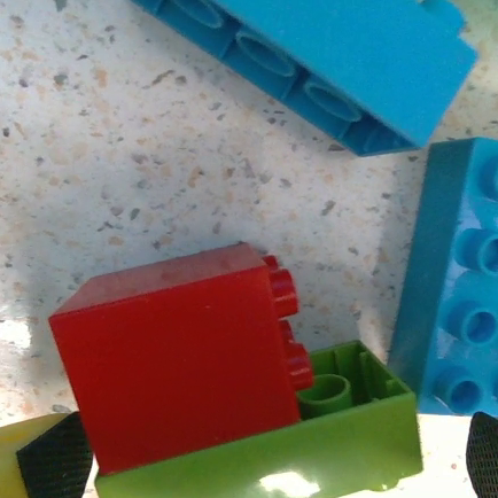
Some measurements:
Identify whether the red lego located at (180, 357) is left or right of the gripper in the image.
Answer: Left, judging by the image.
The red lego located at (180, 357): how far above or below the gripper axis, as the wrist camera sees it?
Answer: 0.9 in up in the wrist view.
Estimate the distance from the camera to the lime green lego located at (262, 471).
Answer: I'd say 3.4 in.
